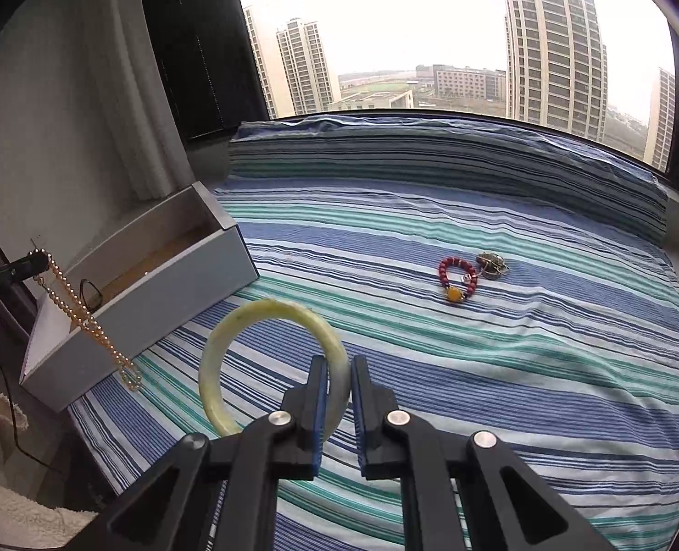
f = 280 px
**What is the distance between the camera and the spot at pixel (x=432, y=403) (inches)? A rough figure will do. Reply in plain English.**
The spot at pixel (x=432, y=403) is at a depth of 10 inches.

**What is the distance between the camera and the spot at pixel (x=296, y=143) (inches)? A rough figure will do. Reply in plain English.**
The spot at pixel (x=296, y=143) is at a depth of 25 inches.

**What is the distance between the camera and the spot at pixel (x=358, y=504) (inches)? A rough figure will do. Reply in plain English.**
The spot at pixel (x=358, y=504) is at a depth of 7 inches.

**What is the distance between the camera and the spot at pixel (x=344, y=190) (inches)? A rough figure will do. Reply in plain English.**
The spot at pixel (x=344, y=190) is at a depth of 24 inches.

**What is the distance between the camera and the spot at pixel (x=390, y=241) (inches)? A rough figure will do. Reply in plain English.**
The spot at pixel (x=390, y=241) is at a depth of 18 inches.

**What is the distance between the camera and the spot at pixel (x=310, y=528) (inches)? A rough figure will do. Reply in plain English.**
The spot at pixel (x=310, y=528) is at a depth of 7 inches.

